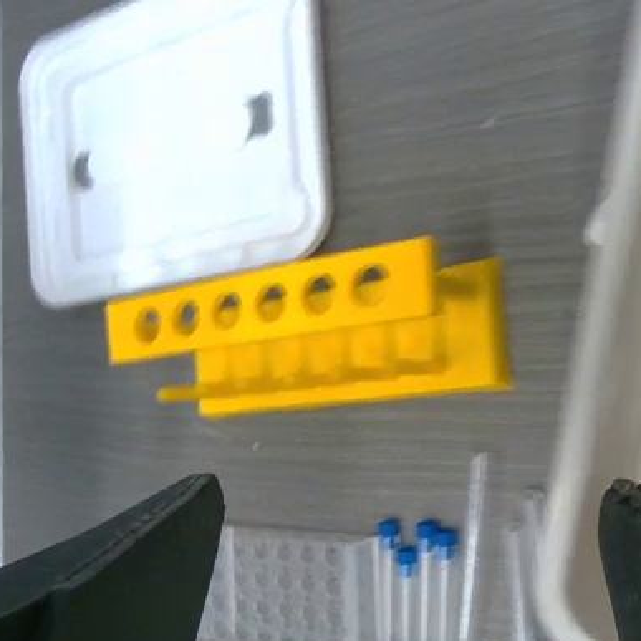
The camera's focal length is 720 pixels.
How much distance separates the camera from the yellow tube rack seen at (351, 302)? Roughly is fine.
15 inches
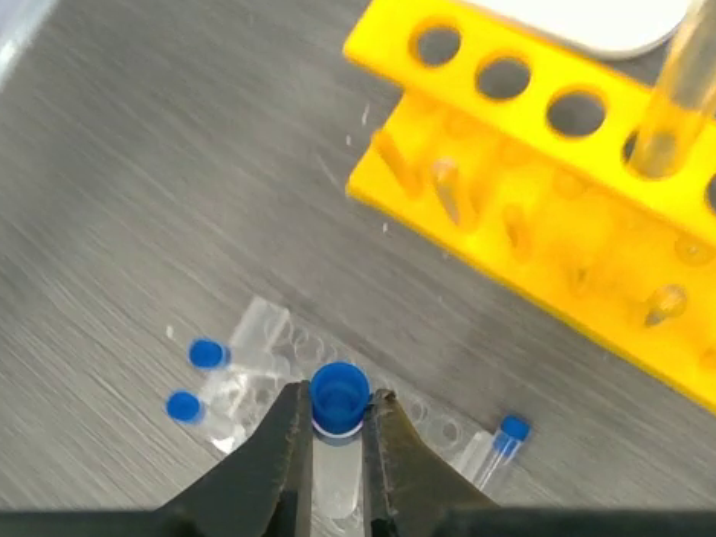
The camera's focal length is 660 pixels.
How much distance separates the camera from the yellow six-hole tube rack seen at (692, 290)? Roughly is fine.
11 inches
